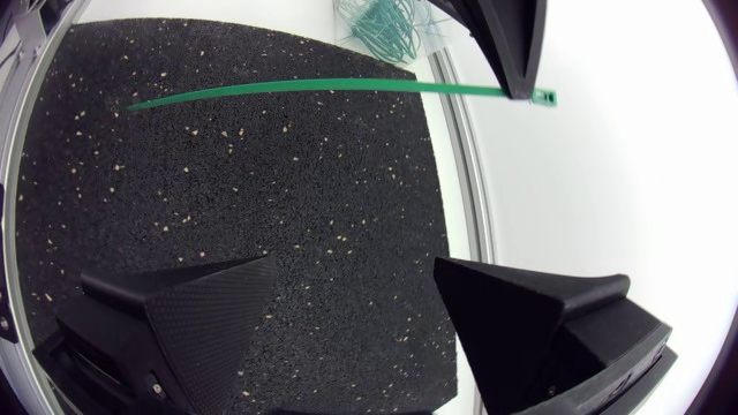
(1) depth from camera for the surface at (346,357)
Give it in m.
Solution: About 0.260m.
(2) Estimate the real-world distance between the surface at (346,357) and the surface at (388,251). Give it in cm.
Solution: About 14.2cm.
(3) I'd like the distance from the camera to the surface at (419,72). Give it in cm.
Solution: About 47.4cm.
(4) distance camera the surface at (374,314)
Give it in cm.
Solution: About 29.2cm.
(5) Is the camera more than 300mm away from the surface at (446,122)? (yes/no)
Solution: Yes.
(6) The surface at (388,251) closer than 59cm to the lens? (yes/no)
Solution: Yes.
